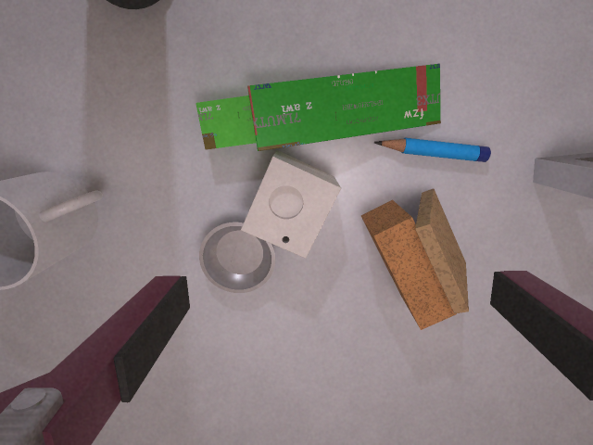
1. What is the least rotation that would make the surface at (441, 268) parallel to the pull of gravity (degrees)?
66
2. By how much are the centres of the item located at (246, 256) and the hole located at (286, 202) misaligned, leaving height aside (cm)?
9
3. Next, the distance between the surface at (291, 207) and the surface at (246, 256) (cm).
10
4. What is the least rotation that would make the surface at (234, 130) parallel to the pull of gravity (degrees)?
90
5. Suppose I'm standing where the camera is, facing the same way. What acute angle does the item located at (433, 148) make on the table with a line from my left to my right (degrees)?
6
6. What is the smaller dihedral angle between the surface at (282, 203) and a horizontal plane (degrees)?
0
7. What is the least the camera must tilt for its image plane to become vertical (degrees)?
73
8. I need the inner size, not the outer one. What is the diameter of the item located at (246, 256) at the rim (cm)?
7
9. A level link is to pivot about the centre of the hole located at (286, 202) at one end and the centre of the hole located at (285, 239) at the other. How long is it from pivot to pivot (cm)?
4
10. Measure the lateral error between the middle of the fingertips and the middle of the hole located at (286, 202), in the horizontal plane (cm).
3
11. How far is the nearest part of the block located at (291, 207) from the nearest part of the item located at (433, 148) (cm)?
5
